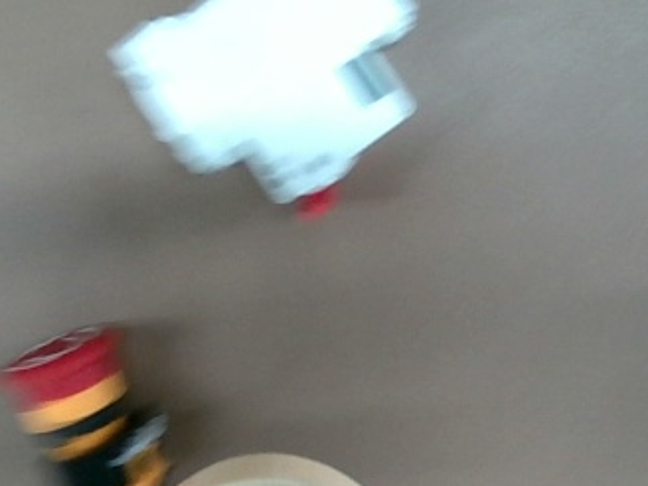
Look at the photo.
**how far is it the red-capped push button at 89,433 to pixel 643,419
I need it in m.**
About 0.19 m, straight-line.

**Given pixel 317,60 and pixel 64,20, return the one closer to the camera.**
That would be pixel 317,60.

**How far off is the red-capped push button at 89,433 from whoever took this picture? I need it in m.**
Looks like 0.26 m.

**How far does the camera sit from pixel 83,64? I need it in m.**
It's about 0.27 m away.

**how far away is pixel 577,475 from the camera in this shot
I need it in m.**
Maybe 0.27 m.

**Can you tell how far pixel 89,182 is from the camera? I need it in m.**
The camera is 0.27 m from pixel 89,182.

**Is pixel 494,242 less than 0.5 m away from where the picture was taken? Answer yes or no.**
Yes

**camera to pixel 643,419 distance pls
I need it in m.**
Somewhere near 0.27 m.

